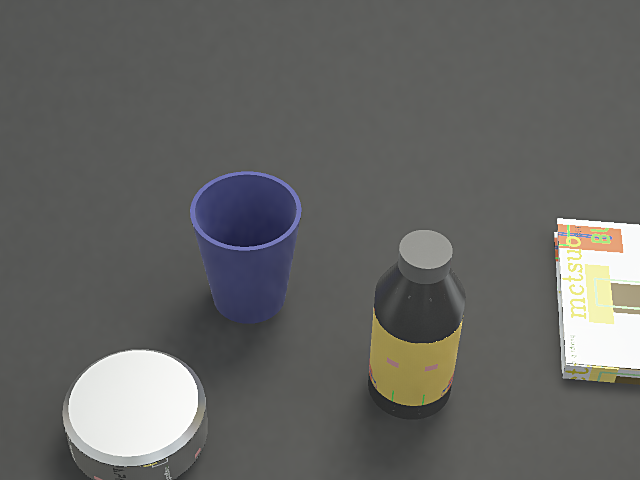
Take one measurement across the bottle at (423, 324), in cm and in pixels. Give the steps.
Actual size ≈ 5.2 cm
Edges: (373, 318), (460, 330)
Size in the image = √((460 - 373)² + (330 - 318)²) = 88 px
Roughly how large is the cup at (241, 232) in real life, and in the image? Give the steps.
Actual size ≈ 9.8 cm
Edges: (225, 316), (253, 172)
Size in the image = √((253 - 225)² + (316 - 172)²) = 147 px
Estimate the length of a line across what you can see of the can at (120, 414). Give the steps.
Actual size ≈ 8.4 cm
Edges: (63, 414), (206, 414)
Size in the image = 206 - 63 = 143 px
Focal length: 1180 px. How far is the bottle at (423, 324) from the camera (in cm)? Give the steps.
Distance = focal length · actual size / size in the image = 1180 · 5.2 / 88 = 69.7 cm
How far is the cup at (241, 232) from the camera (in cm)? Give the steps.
Distance = focal length · actual size / size in the image = 1180 · 9.8 / 147 = 78.7 cm
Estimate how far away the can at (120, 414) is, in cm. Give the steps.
Distance = focal length · actual size / size in the image = 1180 · 8.4 / 143 = 69.3 cm
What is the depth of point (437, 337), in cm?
68.3
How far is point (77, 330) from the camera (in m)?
0.79
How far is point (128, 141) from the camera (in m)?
0.91
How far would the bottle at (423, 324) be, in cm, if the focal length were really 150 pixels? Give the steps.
Distance = focal length · actual size / size in the image = 150 · 5.2 / 88 = 8.9 cm
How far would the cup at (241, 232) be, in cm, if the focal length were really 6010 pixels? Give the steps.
Distance = focal length · actual size / size in the image = 6010 · 9.8 / 147 = 400.7 cm
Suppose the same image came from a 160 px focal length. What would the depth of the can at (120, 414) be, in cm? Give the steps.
Distance = focal length · actual size / size in the image = 160 · 8.4 / 143 = 9.4 cm
